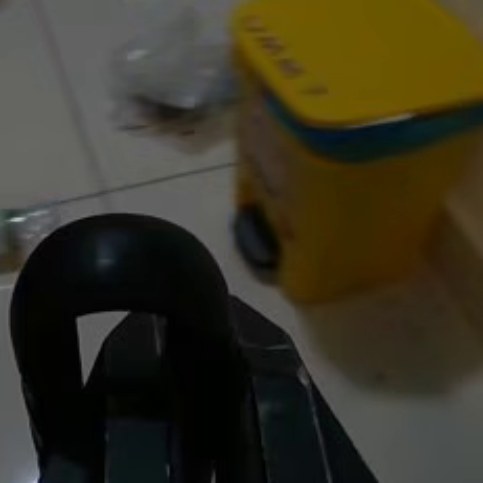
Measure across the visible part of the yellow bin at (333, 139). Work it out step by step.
True size ≈ 23.1 cm
Edge pixels: (238, 141), (474, 138)
Size in pixels = √((474 - 238)² + (141 - 138)²) = 236 px
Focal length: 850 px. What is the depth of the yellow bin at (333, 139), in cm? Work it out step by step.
Distance from the camera = focal length × true size / size in pixels = 850 × 23.1 / 236 = 83.2 cm
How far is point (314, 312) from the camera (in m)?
0.91
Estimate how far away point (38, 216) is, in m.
0.99
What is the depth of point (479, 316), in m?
0.87
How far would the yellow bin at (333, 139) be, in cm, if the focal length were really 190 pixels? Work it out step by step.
Distance from the camera = focal length × true size / size in pixels = 190 × 23.1 / 236 = 18.6 cm
